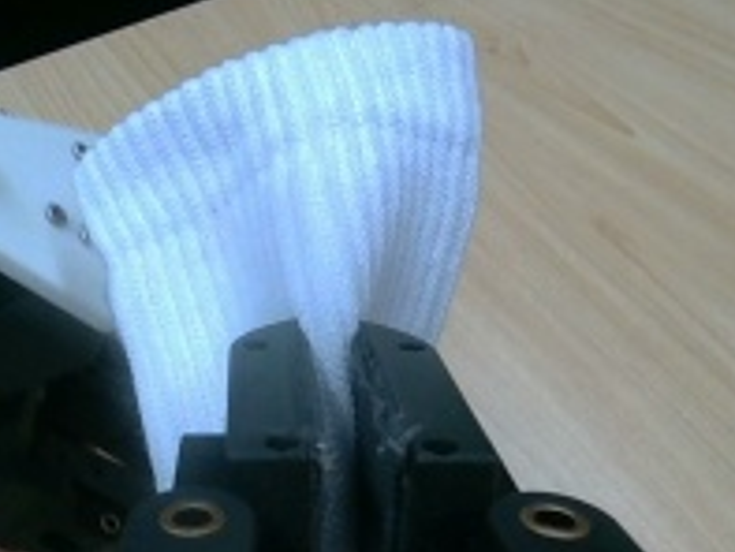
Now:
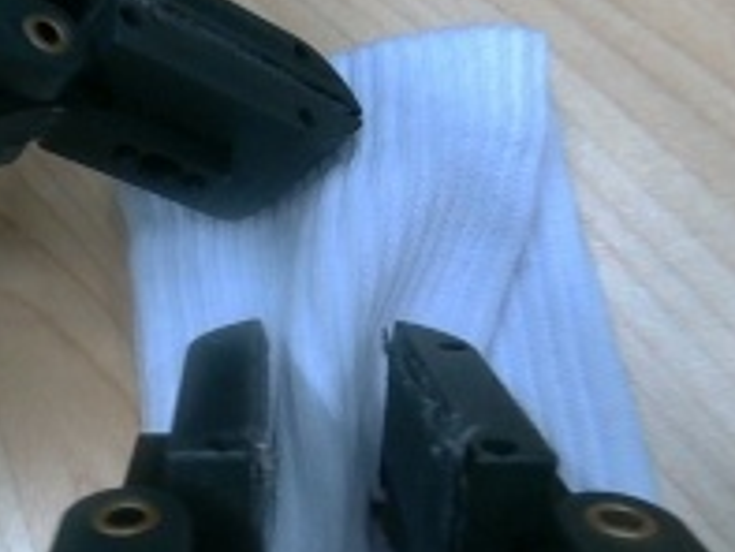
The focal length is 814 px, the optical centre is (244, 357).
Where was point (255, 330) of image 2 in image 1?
on the gripper
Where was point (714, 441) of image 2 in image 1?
out of view
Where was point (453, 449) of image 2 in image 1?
on the gripper
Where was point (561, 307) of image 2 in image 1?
hidden
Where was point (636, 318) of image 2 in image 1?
hidden
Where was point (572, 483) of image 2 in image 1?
out of view
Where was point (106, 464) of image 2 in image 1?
out of view
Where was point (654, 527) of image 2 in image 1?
on the gripper
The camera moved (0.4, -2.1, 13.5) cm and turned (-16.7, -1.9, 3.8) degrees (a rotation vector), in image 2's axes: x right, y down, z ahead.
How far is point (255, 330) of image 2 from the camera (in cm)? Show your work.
Match in image 1: it moves with the camera, so can't triangulate
Estimated depth ≈ 9.5 cm
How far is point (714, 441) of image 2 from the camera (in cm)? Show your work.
Match in image 1: out of view, so can't triangulate
Estimated depth ≈ 11.4 cm
